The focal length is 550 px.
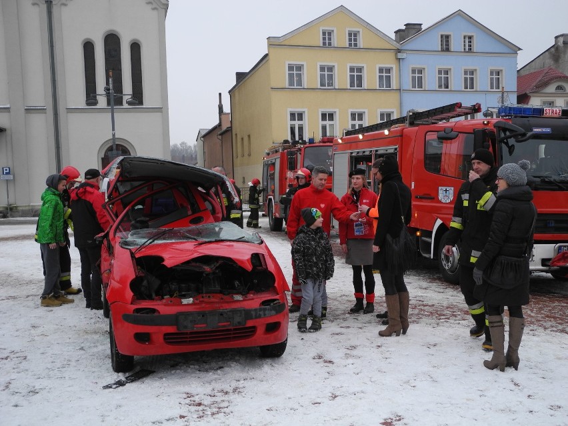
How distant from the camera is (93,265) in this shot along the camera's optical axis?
7328mm

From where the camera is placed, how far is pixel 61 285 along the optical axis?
8.24 m

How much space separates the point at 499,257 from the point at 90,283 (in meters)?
5.33

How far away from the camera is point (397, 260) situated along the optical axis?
5.84m

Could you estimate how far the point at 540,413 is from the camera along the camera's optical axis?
155 inches

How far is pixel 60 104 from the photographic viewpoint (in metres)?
25.5

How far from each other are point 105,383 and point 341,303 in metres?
3.73

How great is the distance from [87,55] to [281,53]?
11.1 meters

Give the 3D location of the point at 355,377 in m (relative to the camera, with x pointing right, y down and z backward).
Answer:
(0.61, 1.41, -4.69)

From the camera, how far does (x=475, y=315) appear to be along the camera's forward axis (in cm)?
570

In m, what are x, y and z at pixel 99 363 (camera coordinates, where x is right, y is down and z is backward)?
(-1.73, 1.41, -5.16)

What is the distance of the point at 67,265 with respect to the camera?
8.17 m

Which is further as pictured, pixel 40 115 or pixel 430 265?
pixel 40 115

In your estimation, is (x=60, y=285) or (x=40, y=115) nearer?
(x=60, y=285)

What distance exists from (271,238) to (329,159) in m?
3.05

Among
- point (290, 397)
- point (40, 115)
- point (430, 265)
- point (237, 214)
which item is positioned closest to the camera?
point (290, 397)

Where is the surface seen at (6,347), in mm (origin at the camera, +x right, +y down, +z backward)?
(-2885, 1399, -5711)

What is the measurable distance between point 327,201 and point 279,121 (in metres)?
26.4

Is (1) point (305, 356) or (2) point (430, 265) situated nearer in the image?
(1) point (305, 356)

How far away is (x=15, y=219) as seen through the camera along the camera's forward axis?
80.0 feet

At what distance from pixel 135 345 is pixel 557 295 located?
247 inches

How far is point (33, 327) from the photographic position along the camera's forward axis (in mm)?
6512

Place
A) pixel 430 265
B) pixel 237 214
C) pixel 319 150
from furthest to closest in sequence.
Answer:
pixel 319 150 > pixel 430 265 > pixel 237 214
